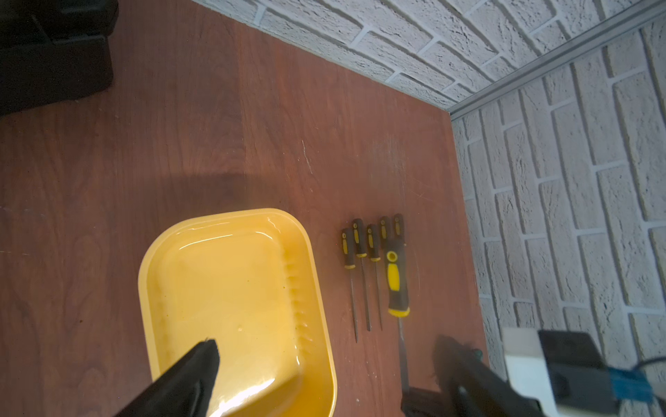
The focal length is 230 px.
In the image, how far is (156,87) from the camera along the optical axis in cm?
27.8

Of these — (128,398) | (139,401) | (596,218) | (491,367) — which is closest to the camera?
(139,401)

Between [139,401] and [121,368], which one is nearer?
[139,401]

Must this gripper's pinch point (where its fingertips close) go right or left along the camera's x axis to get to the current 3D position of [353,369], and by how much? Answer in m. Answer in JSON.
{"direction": "right", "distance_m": 0.039}

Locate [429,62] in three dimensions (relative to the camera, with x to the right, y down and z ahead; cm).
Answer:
(22.5, -31.3, 51.6)

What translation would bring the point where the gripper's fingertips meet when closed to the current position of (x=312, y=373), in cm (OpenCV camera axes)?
(-2.1, 14.3, 20.5)

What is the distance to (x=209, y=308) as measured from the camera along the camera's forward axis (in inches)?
10.52

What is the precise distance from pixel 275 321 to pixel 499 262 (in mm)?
619

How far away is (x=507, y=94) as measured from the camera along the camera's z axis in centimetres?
60.3

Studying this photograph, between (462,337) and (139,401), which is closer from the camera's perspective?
(139,401)

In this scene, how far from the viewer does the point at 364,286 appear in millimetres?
402

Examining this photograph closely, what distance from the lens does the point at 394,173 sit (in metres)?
0.497

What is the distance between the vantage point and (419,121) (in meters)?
0.584

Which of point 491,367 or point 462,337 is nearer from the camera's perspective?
point 462,337

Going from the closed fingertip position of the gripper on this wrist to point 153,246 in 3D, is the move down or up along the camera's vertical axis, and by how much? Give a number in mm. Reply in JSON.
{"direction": "up", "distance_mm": 24}

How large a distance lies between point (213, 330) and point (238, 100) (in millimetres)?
283

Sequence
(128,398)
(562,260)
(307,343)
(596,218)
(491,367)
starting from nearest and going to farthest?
(128,398) < (307,343) < (596,218) < (562,260) < (491,367)

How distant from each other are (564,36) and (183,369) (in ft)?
2.553

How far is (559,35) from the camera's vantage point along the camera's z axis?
47.9 centimetres

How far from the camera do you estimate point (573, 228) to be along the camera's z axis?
1.677 ft

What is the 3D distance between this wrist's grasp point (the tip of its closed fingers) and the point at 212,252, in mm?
229

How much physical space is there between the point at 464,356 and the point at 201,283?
0.271 meters

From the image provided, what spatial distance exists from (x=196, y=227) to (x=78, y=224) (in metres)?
0.109

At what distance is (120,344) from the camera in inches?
8.96

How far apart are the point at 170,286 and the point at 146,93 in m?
0.210

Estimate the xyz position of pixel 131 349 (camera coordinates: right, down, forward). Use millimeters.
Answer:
(-196, 126, 231)

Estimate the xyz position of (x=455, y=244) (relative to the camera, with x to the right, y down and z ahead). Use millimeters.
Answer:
(323, 75, 590)
